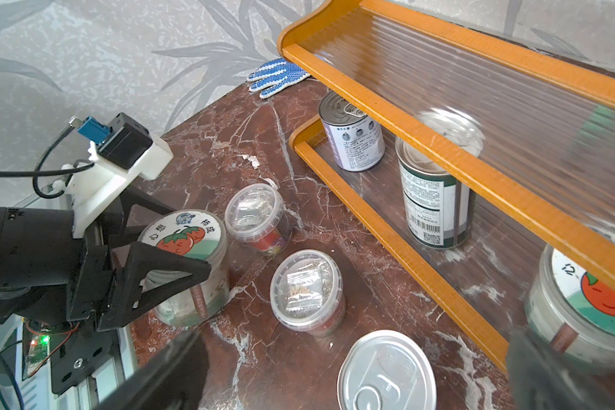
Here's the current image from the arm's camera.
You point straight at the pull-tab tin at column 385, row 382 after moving 0.02 m right and 0.17 m down.
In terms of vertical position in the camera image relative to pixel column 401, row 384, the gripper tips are further up.
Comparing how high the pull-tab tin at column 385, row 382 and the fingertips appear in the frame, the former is lower.
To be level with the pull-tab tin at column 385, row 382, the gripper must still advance 0.09 m.
